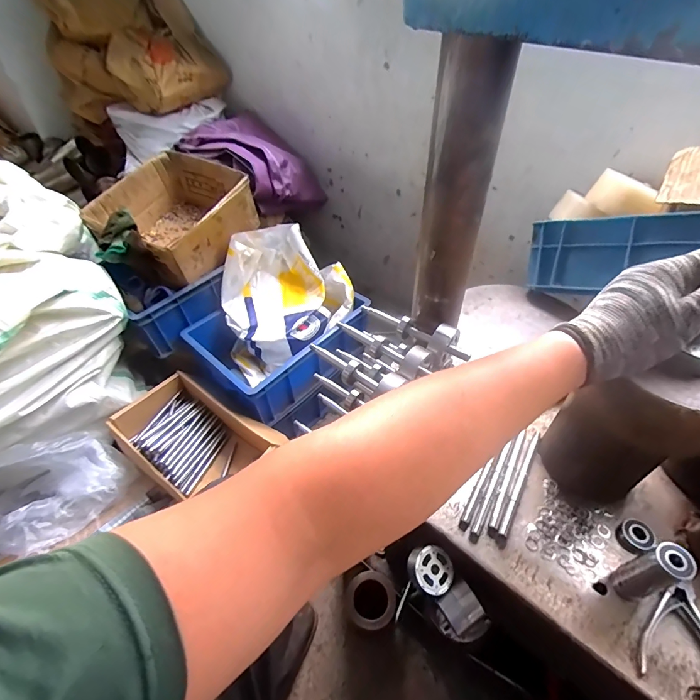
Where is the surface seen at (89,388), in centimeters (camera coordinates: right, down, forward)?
(-55.5, 8.2, 83.1)

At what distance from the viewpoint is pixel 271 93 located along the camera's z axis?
1.194 metres

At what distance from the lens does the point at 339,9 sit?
0.949 meters

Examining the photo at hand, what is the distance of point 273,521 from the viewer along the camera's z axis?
0.215 m

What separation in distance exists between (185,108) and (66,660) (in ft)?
4.681

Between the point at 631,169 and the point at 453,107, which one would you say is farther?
the point at 631,169

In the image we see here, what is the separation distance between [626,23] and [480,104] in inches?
5.50

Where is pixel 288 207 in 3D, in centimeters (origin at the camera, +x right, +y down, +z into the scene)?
(-19.2, -44.4, 121.1)

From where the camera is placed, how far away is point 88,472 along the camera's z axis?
798mm

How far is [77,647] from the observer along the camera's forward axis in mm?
165

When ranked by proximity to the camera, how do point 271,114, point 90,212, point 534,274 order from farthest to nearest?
1. point 271,114
2. point 90,212
3. point 534,274

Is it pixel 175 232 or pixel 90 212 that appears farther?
pixel 175 232

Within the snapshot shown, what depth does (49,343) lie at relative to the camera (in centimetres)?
76.0

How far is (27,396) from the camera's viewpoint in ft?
2.393

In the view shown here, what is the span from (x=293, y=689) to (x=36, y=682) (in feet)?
2.381

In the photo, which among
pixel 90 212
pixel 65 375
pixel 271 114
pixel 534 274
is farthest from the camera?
pixel 271 114

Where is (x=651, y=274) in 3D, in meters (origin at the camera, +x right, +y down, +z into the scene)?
(0.243, -0.061, 0.315)

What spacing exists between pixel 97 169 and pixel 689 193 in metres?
1.603

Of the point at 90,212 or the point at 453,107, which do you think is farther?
the point at 90,212

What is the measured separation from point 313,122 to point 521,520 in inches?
46.79

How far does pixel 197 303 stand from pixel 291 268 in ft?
0.864

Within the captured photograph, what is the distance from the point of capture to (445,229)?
0.412 meters

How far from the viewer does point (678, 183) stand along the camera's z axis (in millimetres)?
557
